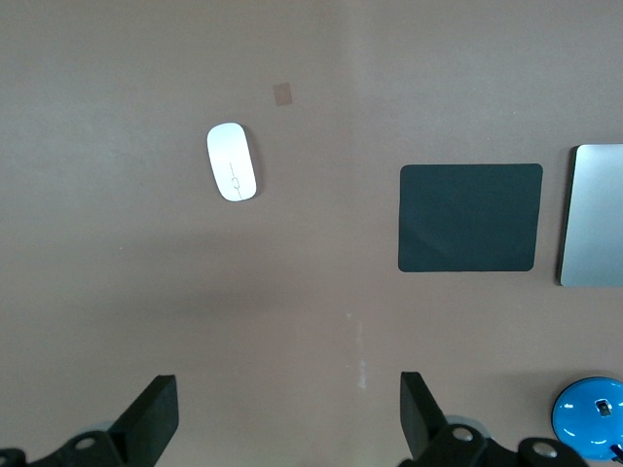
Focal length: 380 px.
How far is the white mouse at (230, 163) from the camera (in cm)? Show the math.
Physical size ≈ 11.4 cm
Edges: (222, 123), (239, 200)
Size in pixels = sqrt((239 - 222)^2 + (200 - 123)^2) = 79 px
Distance = focal length * physical size / size in pixels = 380 * 11.4 / 79 = 54.8 cm
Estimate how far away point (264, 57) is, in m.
0.531
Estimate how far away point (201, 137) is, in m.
0.557
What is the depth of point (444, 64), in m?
0.522
